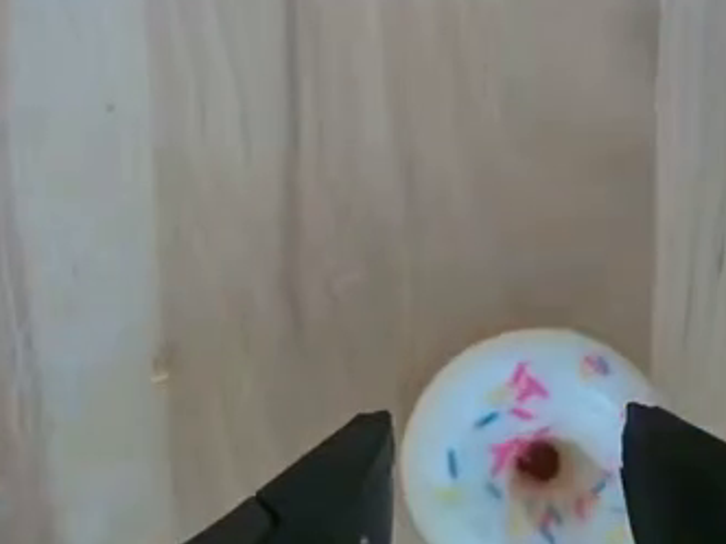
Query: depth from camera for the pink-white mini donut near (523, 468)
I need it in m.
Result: 0.125 m.
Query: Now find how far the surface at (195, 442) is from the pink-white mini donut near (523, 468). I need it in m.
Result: 0.064 m.
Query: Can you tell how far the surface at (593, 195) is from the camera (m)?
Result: 0.137 m.
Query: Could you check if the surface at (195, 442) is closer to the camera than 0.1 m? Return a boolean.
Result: False
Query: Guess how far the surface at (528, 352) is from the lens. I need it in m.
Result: 0.128 m.
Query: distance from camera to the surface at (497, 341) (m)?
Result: 0.132 m.
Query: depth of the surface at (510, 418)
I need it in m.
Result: 0.124 m.
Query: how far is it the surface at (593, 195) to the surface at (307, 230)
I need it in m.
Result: 0.057 m.
